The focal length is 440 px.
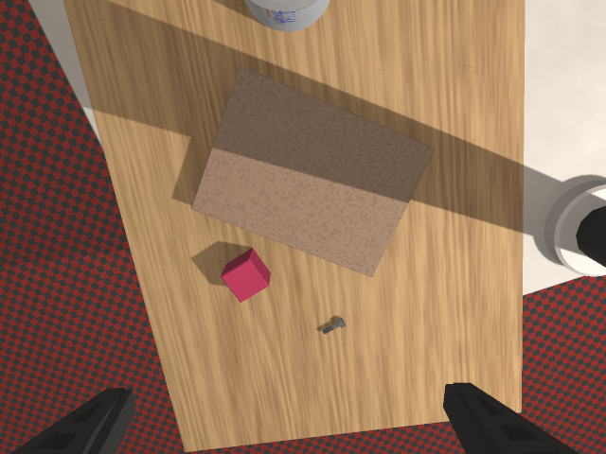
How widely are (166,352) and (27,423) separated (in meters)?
1.186

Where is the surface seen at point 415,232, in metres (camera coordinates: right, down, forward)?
(0.108, 0.005, 0.427)

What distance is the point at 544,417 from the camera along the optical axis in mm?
1332

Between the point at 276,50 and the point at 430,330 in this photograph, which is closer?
the point at 276,50

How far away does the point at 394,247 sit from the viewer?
431 millimetres

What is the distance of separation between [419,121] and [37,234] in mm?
1099

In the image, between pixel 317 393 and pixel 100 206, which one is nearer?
pixel 317 393

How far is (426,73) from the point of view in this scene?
0.384m

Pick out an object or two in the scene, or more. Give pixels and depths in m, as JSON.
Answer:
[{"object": "box", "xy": [309, 173], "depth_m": 0.389}, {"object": "block", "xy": [246, 275], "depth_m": 0.404}, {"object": "bolt", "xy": [335, 325], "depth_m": 0.448}]

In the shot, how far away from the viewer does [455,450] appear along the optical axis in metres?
1.366

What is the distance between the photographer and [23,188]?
1115 mm

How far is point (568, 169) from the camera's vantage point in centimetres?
41.1

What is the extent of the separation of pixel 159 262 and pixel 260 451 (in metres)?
1.136

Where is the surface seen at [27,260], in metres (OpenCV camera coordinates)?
(-0.725, 0.089, 1.172)

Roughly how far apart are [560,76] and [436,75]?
0.108m

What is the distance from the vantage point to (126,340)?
124.4 centimetres

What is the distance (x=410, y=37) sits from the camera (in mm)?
376

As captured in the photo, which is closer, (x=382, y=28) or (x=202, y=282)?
(x=382, y=28)
